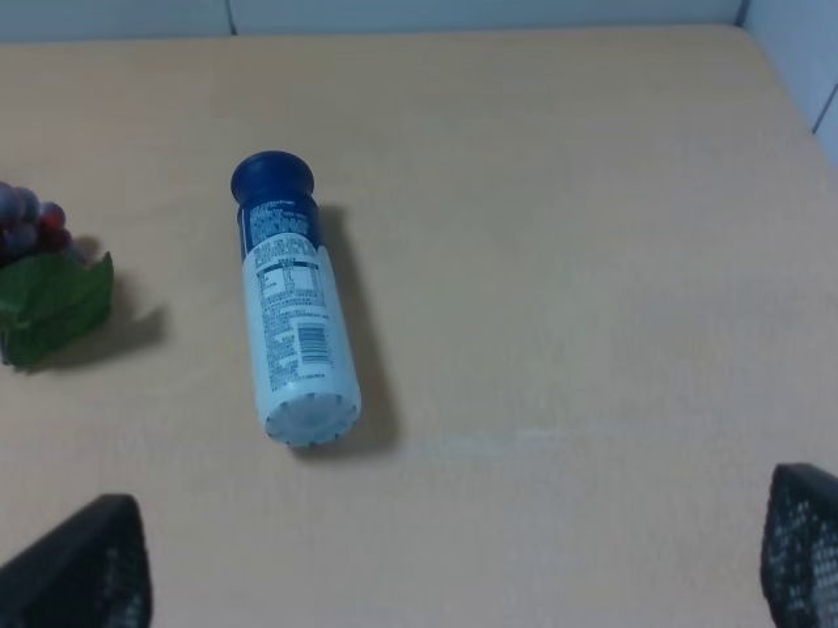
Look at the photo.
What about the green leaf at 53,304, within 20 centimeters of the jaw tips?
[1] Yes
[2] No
2
